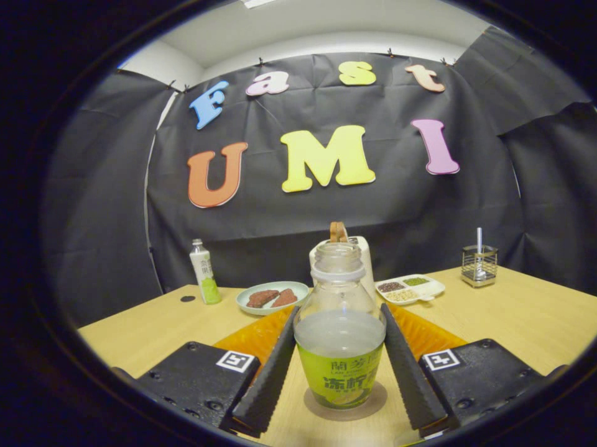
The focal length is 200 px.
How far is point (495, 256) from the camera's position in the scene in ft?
0.974

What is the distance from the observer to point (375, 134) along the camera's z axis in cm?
67.0

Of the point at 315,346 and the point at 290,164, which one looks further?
the point at 290,164

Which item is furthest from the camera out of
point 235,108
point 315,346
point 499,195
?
point 235,108

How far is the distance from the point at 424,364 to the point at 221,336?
1.314 ft

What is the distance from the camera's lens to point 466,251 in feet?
1.232

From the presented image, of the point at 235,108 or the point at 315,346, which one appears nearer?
the point at 315,346

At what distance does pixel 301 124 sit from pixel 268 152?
19.4 cm

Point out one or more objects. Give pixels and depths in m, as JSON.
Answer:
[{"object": "uncapped bottle", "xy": [339, 338], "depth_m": 0.089}]

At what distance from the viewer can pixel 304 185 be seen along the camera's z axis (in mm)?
707

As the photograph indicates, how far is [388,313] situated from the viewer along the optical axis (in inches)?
4.56

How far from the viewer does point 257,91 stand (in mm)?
797

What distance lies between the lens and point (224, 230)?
74.7 cm

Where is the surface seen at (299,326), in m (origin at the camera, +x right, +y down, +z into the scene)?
(-0.003, 0.069, 0.104)

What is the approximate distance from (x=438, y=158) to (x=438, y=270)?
51.0 cm

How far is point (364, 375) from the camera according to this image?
0.295 feet

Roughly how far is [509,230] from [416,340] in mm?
958

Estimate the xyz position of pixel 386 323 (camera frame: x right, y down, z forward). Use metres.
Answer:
(0.053, 0.075, 0.104)
